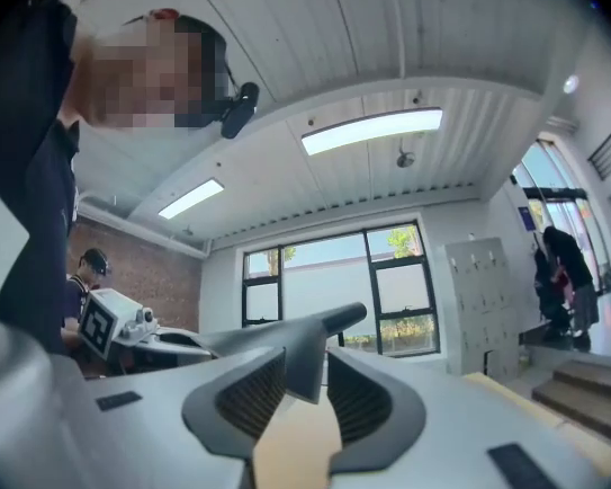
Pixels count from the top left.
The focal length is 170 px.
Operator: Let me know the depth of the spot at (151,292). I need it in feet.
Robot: 8.1 feet
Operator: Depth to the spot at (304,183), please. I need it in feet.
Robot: 7.6 feet
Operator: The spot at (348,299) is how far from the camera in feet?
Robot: 8.6 feet
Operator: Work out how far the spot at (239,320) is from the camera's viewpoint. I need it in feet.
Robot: 10.1 feet
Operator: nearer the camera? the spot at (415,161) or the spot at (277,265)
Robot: the spot at (415,161)
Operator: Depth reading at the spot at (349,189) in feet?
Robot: 8.1 feet
